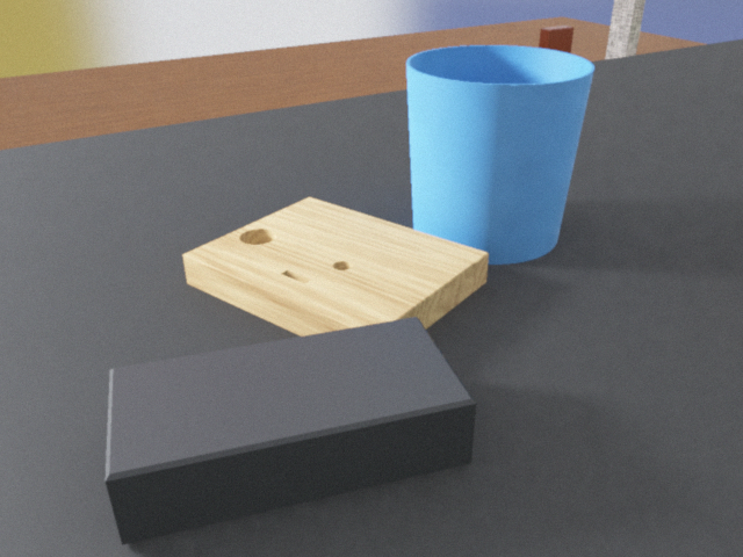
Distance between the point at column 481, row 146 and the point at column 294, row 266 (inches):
4 in
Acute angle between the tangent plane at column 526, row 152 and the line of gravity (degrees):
4°
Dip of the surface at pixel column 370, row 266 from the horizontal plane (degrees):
0°
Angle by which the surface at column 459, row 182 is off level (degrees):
86°
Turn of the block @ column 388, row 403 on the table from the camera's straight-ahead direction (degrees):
73°
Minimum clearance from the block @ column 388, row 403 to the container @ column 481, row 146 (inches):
4 in
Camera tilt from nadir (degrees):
61°
